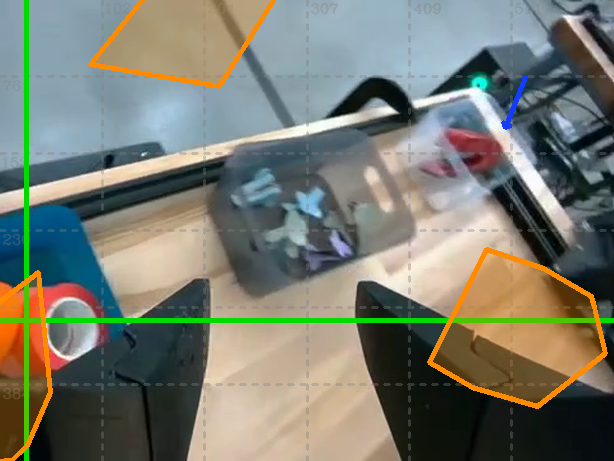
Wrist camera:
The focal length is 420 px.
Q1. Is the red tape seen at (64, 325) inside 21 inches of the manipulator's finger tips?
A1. yes

